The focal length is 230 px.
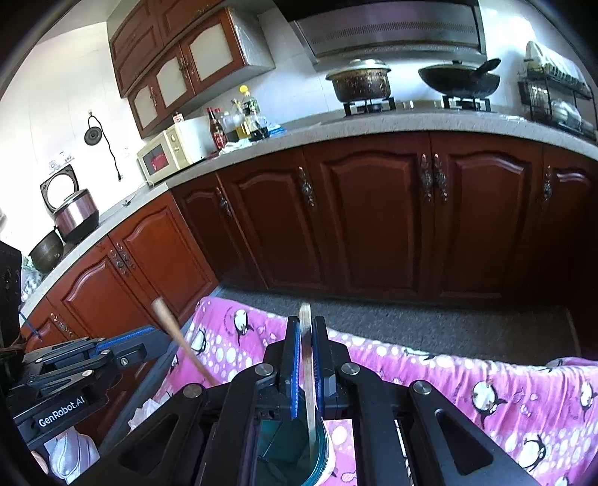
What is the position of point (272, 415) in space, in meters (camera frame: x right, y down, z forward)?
(-0.010, 0.053, 0.068)

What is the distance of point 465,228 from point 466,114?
1.193 feet

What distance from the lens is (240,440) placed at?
0.156ft

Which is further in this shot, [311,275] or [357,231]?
[311,275]

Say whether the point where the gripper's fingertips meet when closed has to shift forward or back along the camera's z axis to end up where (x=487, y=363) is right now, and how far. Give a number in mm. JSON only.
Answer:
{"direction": "forward", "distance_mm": 62}

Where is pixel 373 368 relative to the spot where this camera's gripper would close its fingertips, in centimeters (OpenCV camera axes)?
(8.6, 8.8, 12.1)

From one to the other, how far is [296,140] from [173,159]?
0.89 m

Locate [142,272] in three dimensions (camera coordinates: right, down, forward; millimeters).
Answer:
(-772, 35, 929)

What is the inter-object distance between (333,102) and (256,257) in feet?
2.95

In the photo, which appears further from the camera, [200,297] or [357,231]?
[200,297]

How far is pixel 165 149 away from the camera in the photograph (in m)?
1.06

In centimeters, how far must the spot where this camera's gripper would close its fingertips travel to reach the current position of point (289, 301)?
106.4

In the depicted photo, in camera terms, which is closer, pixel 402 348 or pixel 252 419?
pixel 252 419

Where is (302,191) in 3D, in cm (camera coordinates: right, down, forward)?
(0.1, -25.7, 77.9)

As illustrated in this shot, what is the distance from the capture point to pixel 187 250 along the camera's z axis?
1168 mm

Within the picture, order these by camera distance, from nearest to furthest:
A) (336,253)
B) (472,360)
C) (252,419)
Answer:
(252,419)
(472,360)
(336,253)

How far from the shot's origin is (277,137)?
2.163 ft

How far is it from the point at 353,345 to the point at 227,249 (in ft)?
3.26

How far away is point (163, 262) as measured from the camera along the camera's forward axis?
103.9cm

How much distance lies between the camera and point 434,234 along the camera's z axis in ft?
2.21

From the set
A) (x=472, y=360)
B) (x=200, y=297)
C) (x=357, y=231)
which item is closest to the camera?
(x=472, y=360)

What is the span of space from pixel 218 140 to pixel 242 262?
26.46 inches

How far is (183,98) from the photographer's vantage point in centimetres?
92.2

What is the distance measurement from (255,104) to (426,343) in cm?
123.5

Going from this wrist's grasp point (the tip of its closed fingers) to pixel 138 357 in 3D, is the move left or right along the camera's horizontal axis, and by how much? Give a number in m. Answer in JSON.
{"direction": "left", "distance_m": 0.105}

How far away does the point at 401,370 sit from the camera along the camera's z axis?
0.23 meters

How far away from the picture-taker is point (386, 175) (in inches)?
24.69
